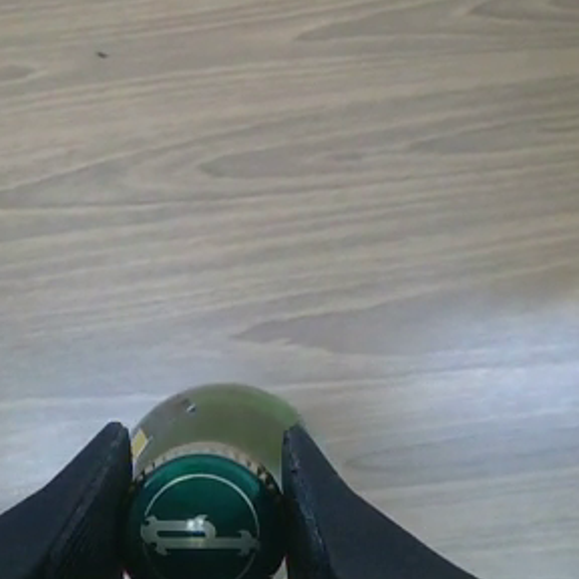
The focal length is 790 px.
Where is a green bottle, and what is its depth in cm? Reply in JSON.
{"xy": [204, 539], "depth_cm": 9.1}
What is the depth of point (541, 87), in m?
0.43
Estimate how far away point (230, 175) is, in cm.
42.8
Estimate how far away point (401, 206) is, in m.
0.42
